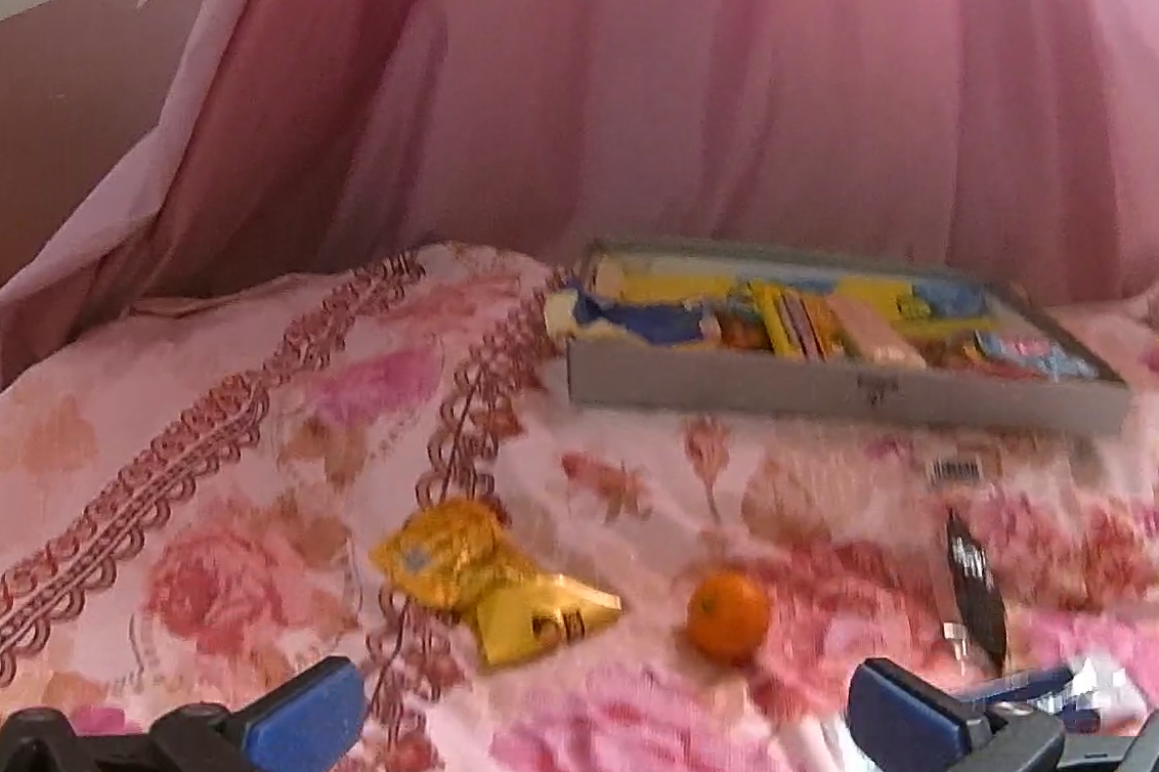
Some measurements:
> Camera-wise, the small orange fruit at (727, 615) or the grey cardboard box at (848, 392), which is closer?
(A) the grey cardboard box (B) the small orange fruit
B
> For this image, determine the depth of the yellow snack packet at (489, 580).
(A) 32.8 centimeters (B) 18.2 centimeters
A
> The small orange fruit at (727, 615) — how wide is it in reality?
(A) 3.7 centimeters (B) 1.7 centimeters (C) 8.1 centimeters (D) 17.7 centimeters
A
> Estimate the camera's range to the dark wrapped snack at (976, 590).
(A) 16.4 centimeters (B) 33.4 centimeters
B
